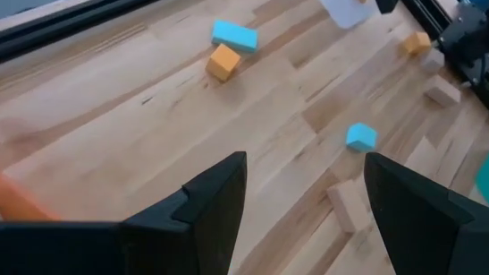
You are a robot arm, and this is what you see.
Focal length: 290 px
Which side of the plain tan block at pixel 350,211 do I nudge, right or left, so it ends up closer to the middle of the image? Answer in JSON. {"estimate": "right"}
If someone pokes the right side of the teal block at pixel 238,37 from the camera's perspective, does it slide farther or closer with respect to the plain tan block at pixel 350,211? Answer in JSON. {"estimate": "farther"}
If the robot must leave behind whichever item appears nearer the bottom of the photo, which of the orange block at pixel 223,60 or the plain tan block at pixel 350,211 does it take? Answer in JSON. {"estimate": "the orange block"}
